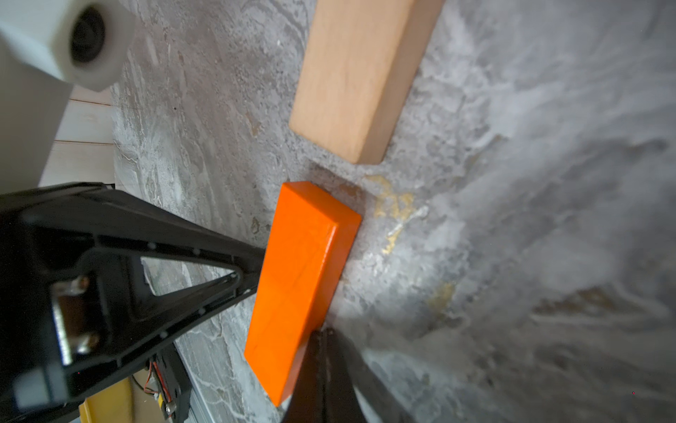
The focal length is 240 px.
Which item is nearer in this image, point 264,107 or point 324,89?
point 324,89

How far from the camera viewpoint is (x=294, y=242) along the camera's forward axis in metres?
0.08

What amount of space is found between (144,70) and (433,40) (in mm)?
255

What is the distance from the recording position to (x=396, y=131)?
0.07 meters

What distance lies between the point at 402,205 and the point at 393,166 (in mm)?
11

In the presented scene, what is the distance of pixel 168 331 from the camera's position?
0.292ft

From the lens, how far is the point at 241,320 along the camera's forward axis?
141 mm

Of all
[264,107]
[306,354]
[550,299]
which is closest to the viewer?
[550,299]

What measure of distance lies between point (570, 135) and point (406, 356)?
6.7 cm

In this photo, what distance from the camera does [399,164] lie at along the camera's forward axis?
71 mm

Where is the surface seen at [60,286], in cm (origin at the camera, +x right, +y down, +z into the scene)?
(-8.1, 2.1, 6.5)

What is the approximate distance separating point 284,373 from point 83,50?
0.404ft

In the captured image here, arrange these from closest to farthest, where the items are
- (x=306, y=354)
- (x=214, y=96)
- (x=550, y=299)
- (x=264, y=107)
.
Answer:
(x=550, y=299) < (x=306, y=354) < (x=264, y=107) < (x=214, y=96)

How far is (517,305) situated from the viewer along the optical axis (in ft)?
0.19

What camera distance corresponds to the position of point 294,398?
0.06 metres

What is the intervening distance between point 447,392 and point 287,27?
0.419 ft

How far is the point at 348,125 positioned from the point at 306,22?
51mm

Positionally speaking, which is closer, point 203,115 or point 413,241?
point 413,241

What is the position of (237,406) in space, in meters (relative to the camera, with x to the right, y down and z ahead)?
(-0.068, 0.123, 0.158)

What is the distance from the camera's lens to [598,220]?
0.159ft

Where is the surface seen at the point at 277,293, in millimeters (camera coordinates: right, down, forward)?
(-23, 29, 88)

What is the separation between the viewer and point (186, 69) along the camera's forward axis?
149 mm

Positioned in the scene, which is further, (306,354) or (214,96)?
(214,96)
